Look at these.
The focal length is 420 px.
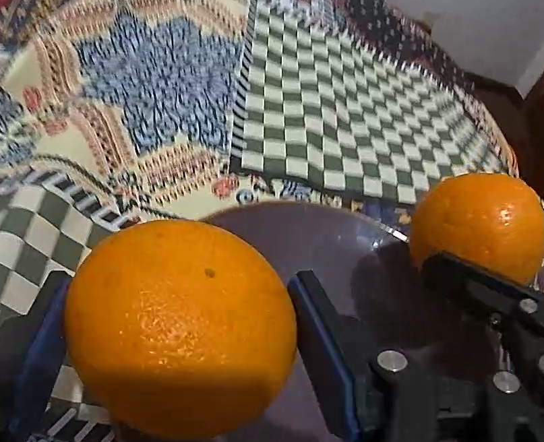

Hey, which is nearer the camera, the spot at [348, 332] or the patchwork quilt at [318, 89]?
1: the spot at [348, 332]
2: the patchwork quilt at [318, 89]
1
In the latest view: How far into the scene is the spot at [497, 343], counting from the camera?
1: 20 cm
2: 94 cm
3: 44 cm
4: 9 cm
1
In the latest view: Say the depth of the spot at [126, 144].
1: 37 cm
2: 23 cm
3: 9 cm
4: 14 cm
2
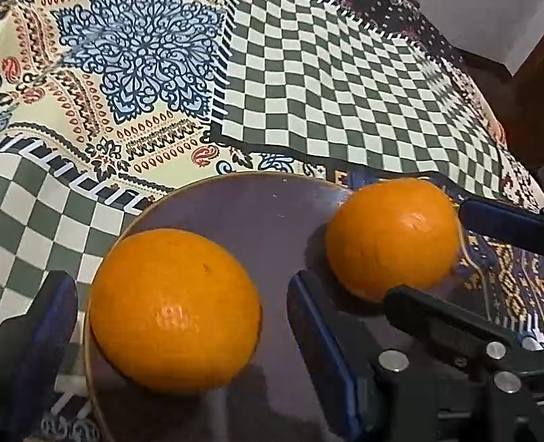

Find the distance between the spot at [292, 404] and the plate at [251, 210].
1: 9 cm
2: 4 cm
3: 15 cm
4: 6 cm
1
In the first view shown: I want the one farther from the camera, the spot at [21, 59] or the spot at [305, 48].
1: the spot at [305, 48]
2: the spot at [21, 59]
1
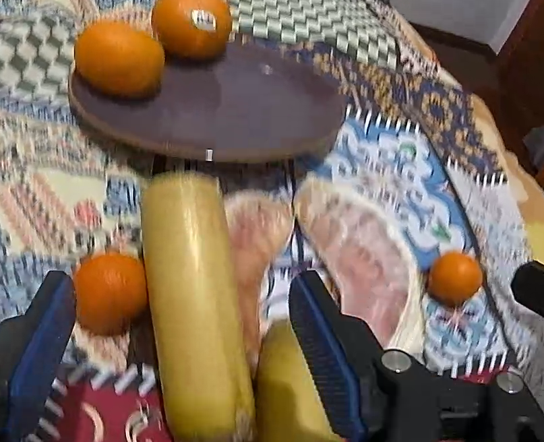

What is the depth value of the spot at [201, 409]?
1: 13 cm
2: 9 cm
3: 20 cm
1
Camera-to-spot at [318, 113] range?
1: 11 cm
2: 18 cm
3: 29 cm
3
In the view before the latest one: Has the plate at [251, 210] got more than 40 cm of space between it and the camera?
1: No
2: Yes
1
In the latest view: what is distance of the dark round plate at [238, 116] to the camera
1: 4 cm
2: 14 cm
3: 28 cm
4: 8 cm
3
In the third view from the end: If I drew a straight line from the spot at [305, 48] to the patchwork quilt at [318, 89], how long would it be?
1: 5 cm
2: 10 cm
1
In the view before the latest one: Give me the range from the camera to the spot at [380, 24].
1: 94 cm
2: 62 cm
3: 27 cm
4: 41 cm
4
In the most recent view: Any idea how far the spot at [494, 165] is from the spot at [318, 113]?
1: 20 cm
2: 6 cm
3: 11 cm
1
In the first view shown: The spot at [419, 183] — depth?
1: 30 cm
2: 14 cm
1
